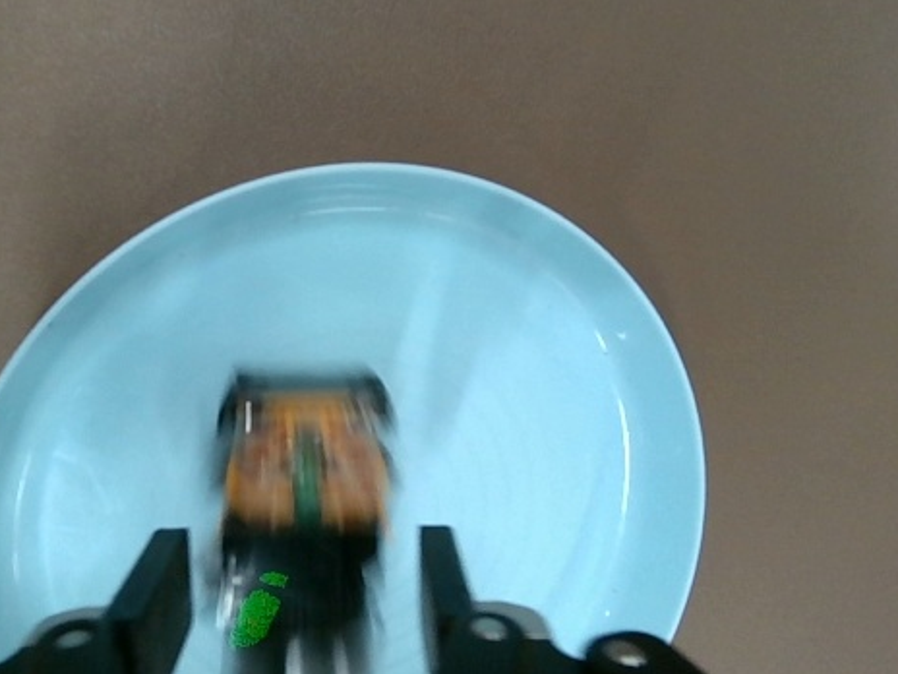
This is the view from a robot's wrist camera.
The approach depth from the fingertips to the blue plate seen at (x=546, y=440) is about 4 centimeters.
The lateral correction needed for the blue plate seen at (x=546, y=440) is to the right.
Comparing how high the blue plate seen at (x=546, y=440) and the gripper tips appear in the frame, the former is higher.
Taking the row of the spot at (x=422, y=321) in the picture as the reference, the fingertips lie below it.
